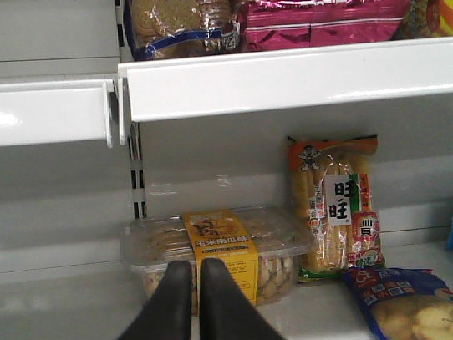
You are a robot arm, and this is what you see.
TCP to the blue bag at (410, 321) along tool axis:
25 centimetres
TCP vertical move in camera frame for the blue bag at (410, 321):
down
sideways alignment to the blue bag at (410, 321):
23 centimetres to the right
